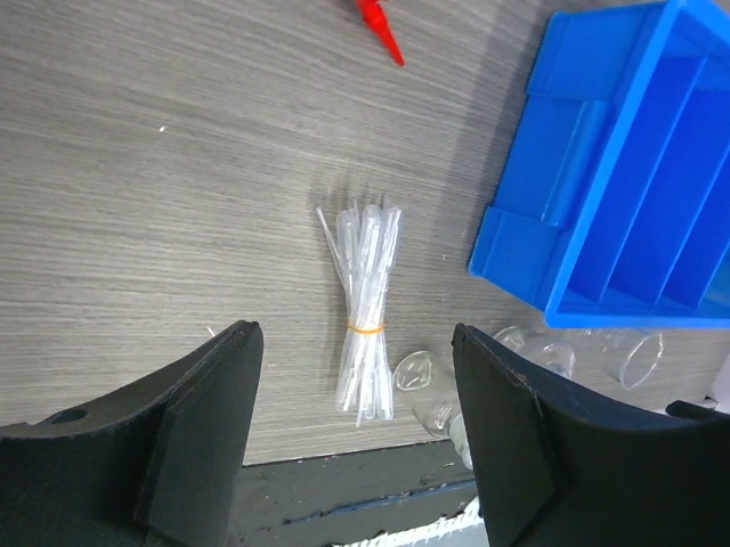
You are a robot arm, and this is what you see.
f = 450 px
Q1. What's the straight-line gap from fingertip to the blue compartmented plastic bin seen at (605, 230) in metres?
A1. ~0.271 m

